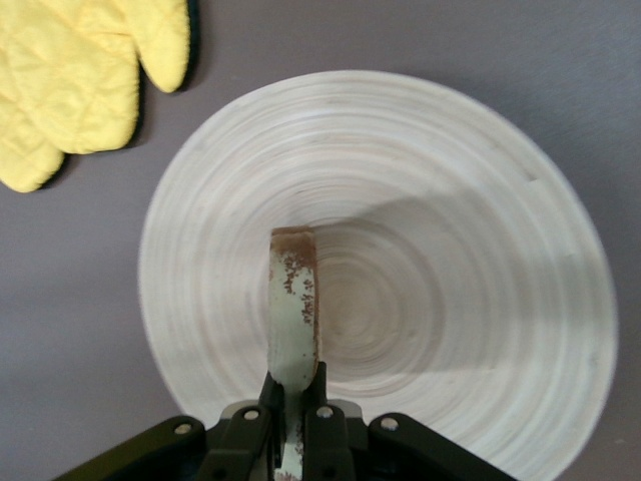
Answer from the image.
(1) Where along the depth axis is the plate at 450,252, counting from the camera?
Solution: I'd estimate 23.4 cm.
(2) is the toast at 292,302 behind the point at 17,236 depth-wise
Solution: no
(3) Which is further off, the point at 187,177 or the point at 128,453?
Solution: The point at 187,177 lies farther out.
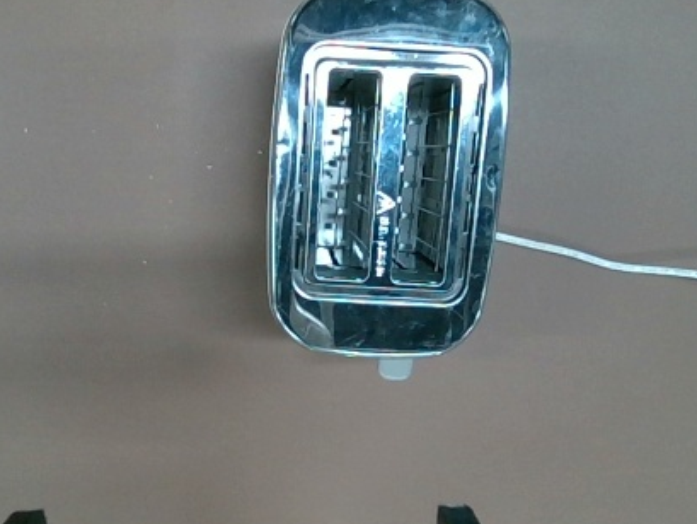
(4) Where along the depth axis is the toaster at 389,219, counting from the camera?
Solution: I'd estimate 44.7 cm.
